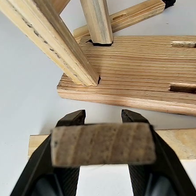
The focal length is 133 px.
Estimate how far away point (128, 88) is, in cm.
17.7
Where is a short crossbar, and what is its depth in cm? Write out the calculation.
Position in the image: (103, 144)
Opposite edges: (102, 123), (103, 164)
Size in pixels = √((103 − 102)² + (164 − 123)²) = 41 px
True size ≈ 1.7 cm
Depth = focal length × true size ÷ size in pixels = 133 × 1.7 ÷ 41 = 5.5 cm
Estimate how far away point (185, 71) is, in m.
0.175
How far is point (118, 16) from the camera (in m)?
0.262
